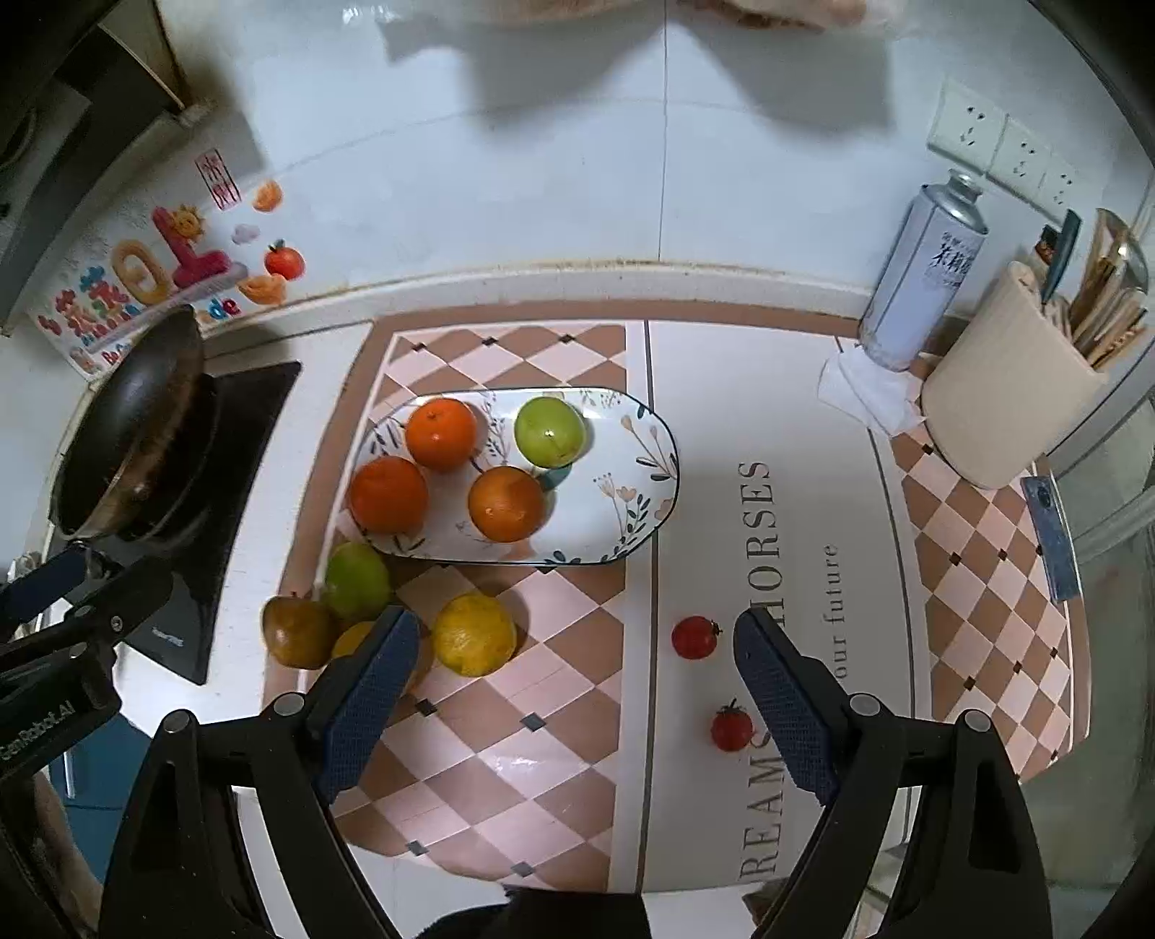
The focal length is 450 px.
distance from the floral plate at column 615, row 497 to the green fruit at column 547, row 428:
7.6 cm
